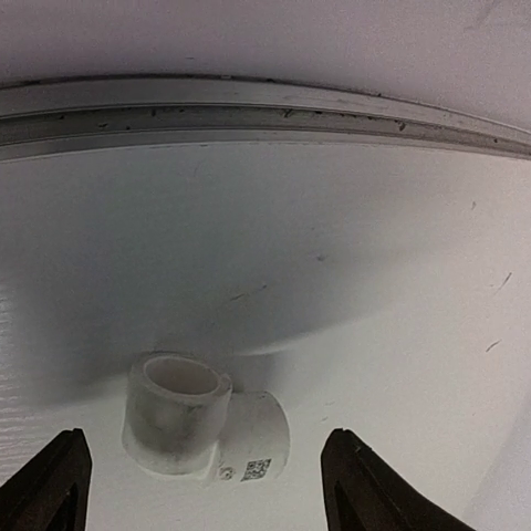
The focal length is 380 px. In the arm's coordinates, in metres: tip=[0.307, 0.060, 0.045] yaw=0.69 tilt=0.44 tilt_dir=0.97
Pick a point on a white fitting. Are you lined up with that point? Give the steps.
White fitting: pixel (191, 431)
Spot straight below the gripper: (194, 420)
Offset right in the image: about 0.000 m
Offset up in the image: about -0.004 m
Image right, in the arm's axes = (cos(yaw), sin(yaw)) = (cos(0.69), sin(0.69)) = (0.771, 0.637)
Image up, in the arm's axes = (-sin(yaw), cos(yaw)) = (-0.637, 0.771)
Move = offset right * image right + offset up * image up = 0.000 * (0.771, 0.637) + (-0.004) * (-0.637, 0.771) = (0.003, -0.003) m
New position = tip + move = (0.307, 0.060) + (0.003, -0.003) = (0.310, 0.057) m
Length of the move = sqrt(0.003^2 + (-0.003)^2) = 0.004 m
Lined up (within 0.02 m)? 0.004 < 0.02, so yes
